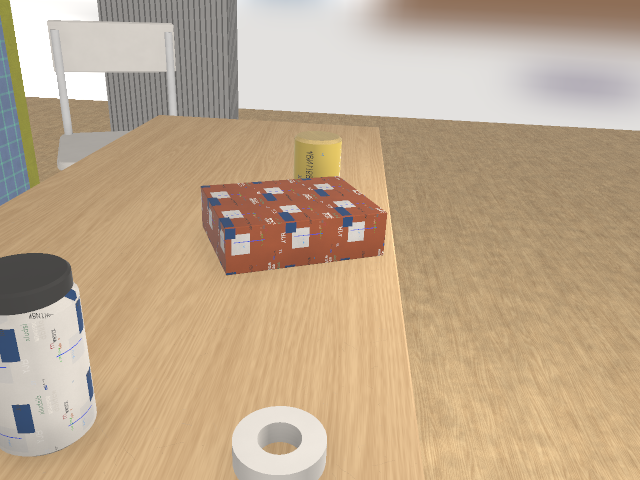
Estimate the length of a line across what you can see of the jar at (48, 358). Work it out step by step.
Actual size ≈ 13.9 cm
Edges: (48, 254), (48, 453)
Size in the image = 453 − 254 = 199 px
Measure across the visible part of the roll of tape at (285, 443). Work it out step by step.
Actual size ≈ 6.6 cm
Edges: (232, 443), (326, 443)
Size in the image = 326 − 232 = 94 px
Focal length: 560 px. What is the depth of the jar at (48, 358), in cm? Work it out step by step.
Distance from the camera = focal length × actual size / size in the image = 560 × 13.9 / 199 = 39.1 cm
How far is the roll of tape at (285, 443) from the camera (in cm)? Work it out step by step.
Distance from the camera = focal length × actual size / size in the image = 560 × 6.6 / 94 = 39.3 cm
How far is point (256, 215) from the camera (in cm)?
67.9
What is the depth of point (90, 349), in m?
0.516
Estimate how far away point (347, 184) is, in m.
0.807
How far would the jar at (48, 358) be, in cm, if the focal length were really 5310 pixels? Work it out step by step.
Distance from the camera = focal length × actual size / size in the image = 5310 × 13.9 / 199 = 370.9 cm
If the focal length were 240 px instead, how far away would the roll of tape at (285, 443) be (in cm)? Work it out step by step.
Distance from the camera = focal length × actual size / size in the image = 240 × 6.6 / 94 = 16.9 cm
